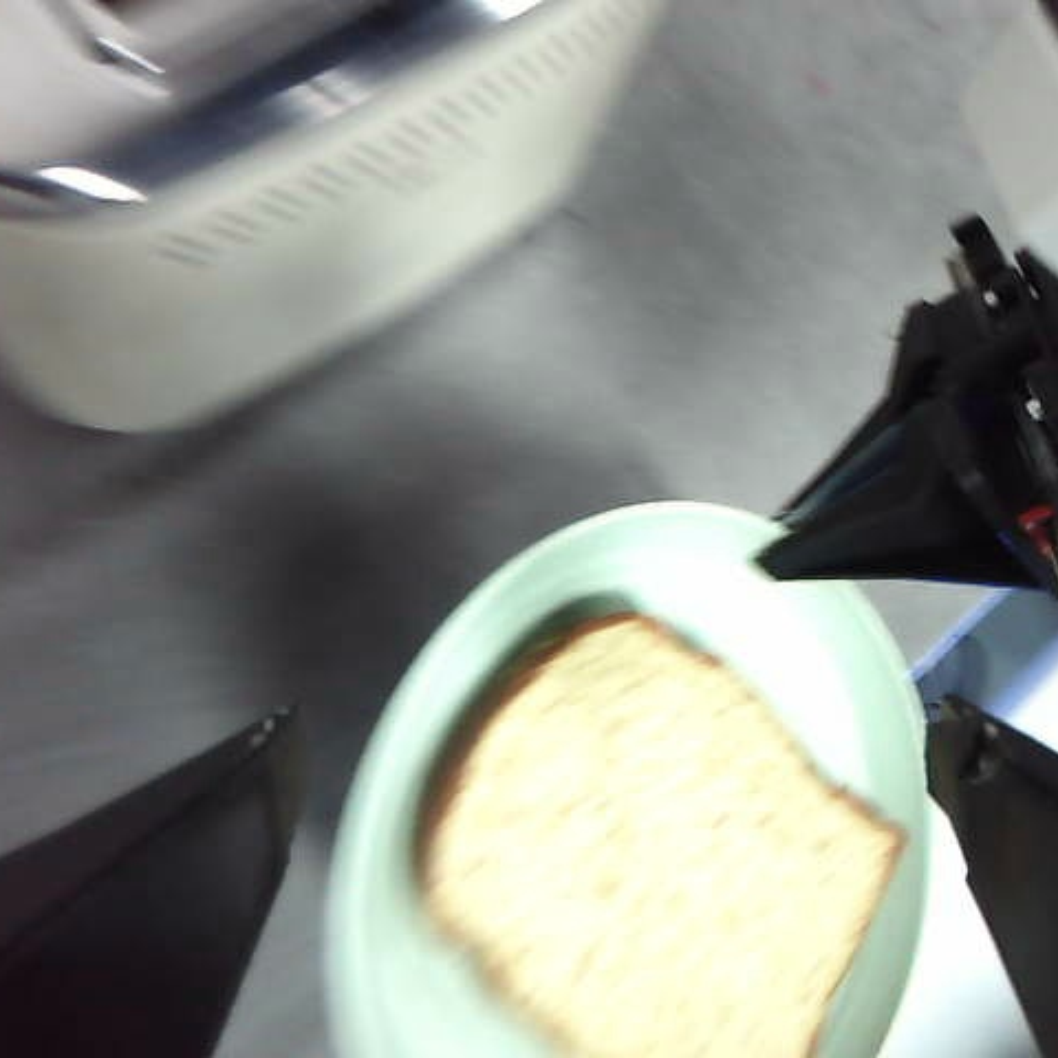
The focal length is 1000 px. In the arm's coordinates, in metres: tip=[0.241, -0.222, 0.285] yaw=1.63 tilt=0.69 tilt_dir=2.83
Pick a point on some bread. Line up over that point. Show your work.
Bread: at (642, 865)
Where the gripper would land: (470, 792)
Gap right in the picture ≈ 0.045 m
Gap up in the picture ≈ -0.018 m
Picture right, in the arm's axes = (cos(yaw), sin(yaw)) = (cos(1.63), sin(1.63)) = (-0.059, 0.998)
Picture up, in the arm's axes = (-sin(yaw), cos(yaw)) = (-0.998, -0.059)
Move = gap right × picture right + gap up × picture up = 0.045 × (-0.059, 0.998) + (-0.018) × (-0.998, -0.059) = (0.015, 0.046) m
New position = tip + move = (0.241, -0.222) + (0.015, 0.046) = (0.256, -0.176) m
Distance to move = √(0.015² + 0.046²) = 0.048 m
Lined up to begin with (within 0.02 m)? 0.048 ≥ 0.02, so no
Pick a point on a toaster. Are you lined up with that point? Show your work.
Toaster: at (173, 199)
Where the gripper would land: (470, 792)
Gap right in the picture ≈ -0.076 m
Gap up in the picture ≈ 0.126 m
Picture right, in the arm's axes = (cos(yaw), sin(yaw)) = (cos(1.63), sin(1.63)) = (-0.059, 0.998)
Picture up, in the arm's axes = (-sin(yaw), cos(yaw)) = (-0.998, -0.059)
Move = gap right × picture right + gap up × picture up = -0.076 × (-0.059, 0.998) + 0.126 × (-0.998, -0.059) = (-0.121, -0.083) m
New position = tip + move = (0.241, -0.222) + (-0.121, -0.083) = (0.120, -0.305) m
Distance to move = √((-0.121)² + (-0.083)²) = 0.147 m
Lined up (within 0.02 m)? 0.147 ≥ 0.02, so no
